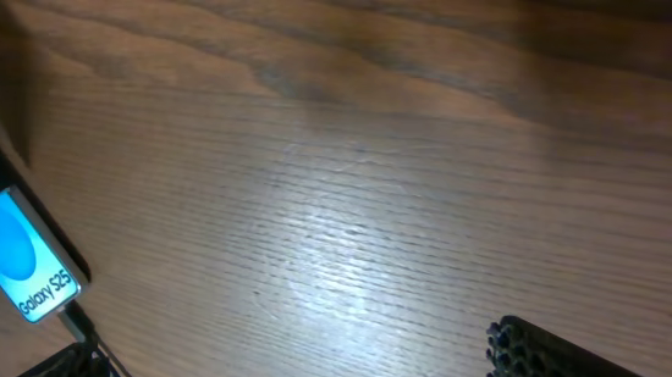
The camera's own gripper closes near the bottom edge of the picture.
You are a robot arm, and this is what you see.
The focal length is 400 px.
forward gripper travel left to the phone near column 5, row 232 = 5.1 inches.
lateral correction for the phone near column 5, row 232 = Left.
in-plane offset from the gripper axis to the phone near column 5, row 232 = 6.3 inches left and 1.2 inches down.
